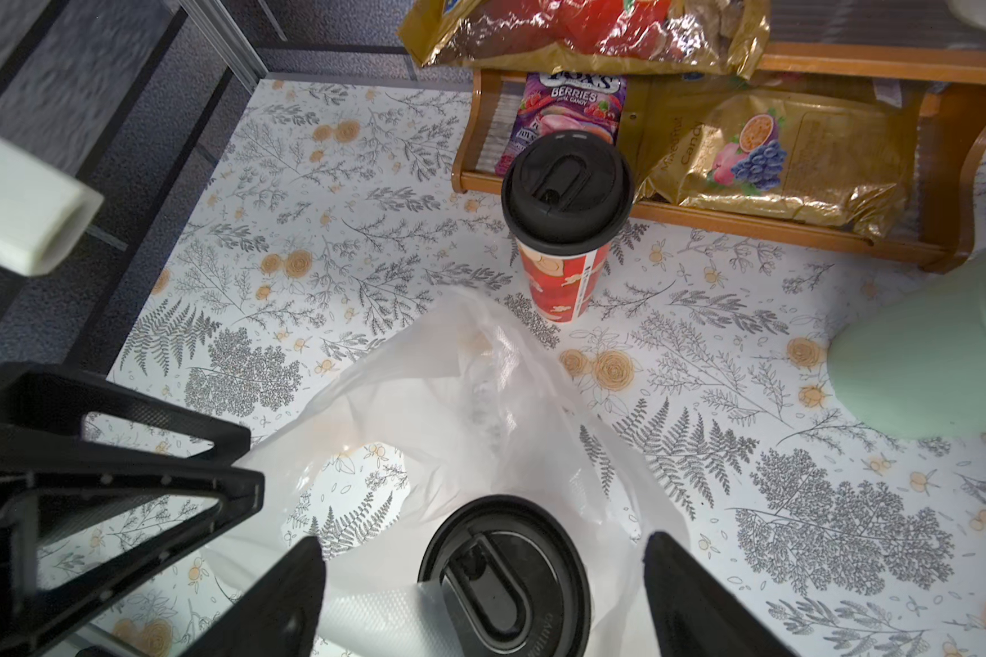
Increasing the gripper's distance from the green straw cup at pixel (x=919, y=364) requires a lateral move to the left.
In image coordinates, the bag at pixel (x=548, y=36) lies on the following side of the gripper: right.
The answer for where the green straw cup at pixel (x=919, y=364) is vertically in the image relative to the bag at pixel (x=548, y=36) is down.
